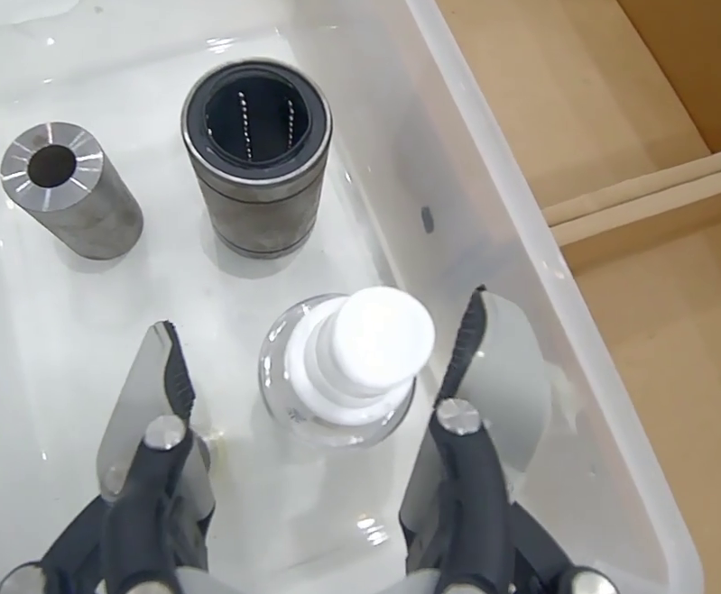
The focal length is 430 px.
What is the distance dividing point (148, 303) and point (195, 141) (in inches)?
3.41

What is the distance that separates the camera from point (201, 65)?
230 mm

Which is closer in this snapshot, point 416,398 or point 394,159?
point 394,159

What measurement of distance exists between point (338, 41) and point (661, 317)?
0.212 metres

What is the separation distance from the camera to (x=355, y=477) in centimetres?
18.9

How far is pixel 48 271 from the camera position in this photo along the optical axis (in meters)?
0.189

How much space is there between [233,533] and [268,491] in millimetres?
22

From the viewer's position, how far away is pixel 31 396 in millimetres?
174

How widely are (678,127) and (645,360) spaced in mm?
149

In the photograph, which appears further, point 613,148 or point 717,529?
point 613,148

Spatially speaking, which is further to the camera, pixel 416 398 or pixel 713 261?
pixel 713 261

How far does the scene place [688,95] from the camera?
0.270 m

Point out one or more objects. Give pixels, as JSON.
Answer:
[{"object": "white-capped glass bulb", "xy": [378, 340]}]

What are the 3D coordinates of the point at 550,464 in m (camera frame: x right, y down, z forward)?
(0.059, 0.053, 0.136)

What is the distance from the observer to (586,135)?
0.840 ft

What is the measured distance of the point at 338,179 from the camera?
8.88 inches

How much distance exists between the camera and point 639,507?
0.351ft

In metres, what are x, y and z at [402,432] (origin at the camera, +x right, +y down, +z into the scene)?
(0.017, 0.062, 0.197)
